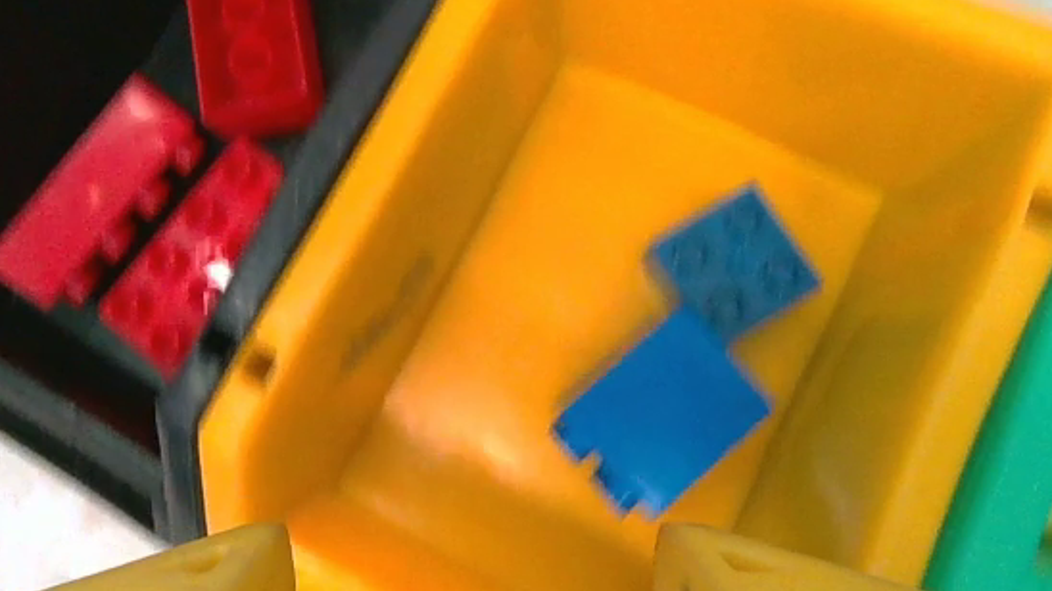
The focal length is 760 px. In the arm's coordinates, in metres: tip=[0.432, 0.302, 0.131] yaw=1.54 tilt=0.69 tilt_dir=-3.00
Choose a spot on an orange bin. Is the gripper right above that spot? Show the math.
Orange bin: at (432, 192)
Going straight down, the gripper lands at: (528, 502)
Gap right in the picture: about -0.016 m
Gap up in the picture: about 0.070 m
Picture right, in the arm's axes = (cos(yaw), sin(yaw)) = (cos(1.54), sin(1.54)) = (0.031, 1.000)
Picture up, in the arm's axes = (-sin(yaw), cos(yaw)) = (-1.000, 0.031)
Move = gap right * picture right + gap up * picture up = -0.016 * (0.031, 1.000) + 0.070 * (-1.000, 0.031) = (-0.070, -0.014) m
New position = tip + move = (0.432, 0.302) + (-0.070, -0.014) = (0.362, 0.288) m
Distance to move = sqrt((-0.070)^2 + (-0.014)^2) = 0.071 m
Lined up (within 0.02 m)? 0.071 >= 0.02, so no
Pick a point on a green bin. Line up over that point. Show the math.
Green bin: at (1016, 463)
Going straight down, the gripper lands at: (528, 502)
Gap right in the picture: about 0.085 m
Gap up in the picture: about 0.012 m
Picture right, in the arm's axes = (cos(yaw), sin(yaw)) = (cos(1.54), sin(1.54)) = (0.031, 1.000)
Picture up, in the arm's axes = (-sin(yaw), cos(yaw)) = (-1.000, 0.031)
Move = gap right * picture right + gap up * picture up = 0.085 * (0.031, 1.000) + 0.012 * (-1.000, 0.031) = (-0.009, 0.085) m
New position = tip + move = (0.432, 0.302) + (-0.009, 0.085) = (0.423, 0.387) m
Distance to move = sqrt((-0.009)^2 + 0.085^2) = 0.085 m
Lined up before the move (within 0.02 m)? 0.085 >= 0.02, so no
